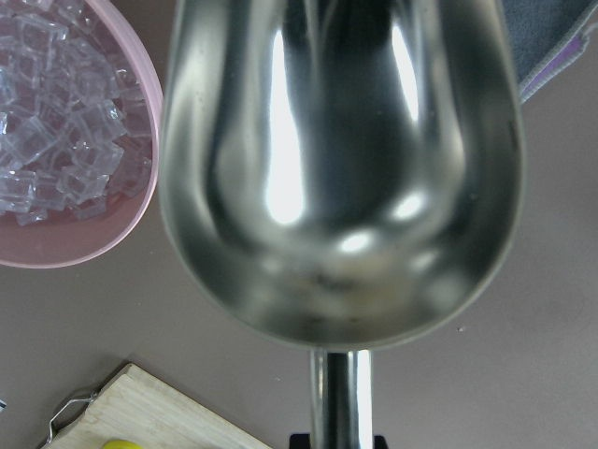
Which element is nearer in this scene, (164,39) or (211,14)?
(211,14)

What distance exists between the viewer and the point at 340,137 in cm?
11.0

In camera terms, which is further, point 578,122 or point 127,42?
point 578,122

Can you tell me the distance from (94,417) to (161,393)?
91 mm

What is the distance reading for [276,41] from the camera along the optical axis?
11.0 cm

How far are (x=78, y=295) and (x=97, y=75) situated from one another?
240mm

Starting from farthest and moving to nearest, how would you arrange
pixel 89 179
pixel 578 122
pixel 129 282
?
pixel 129 282 > pixel 578 122 > pixel 89 179

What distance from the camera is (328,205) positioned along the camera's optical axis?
0.11 metres

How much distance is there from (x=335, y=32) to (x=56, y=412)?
1.846ft

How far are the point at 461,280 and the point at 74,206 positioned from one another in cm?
28.9

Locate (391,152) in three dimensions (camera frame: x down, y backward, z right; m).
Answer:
(-0.018, -0.111, 0.024)

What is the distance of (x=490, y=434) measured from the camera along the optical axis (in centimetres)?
49.2

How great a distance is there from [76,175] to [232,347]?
0.23 m

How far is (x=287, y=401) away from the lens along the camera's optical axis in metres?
0.48

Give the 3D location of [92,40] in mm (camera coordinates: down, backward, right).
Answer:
(-113, -268, -129)

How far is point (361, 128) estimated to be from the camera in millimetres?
111

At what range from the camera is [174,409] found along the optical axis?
1.547 feet

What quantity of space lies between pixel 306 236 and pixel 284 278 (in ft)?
0.04

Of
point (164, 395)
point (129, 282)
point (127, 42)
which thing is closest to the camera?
point (127, 42)

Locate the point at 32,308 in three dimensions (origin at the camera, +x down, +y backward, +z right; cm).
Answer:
(8.6, -43.5, -27.0)

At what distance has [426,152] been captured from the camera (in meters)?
0.11

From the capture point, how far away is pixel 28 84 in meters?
0.28

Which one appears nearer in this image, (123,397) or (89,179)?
(89,179)
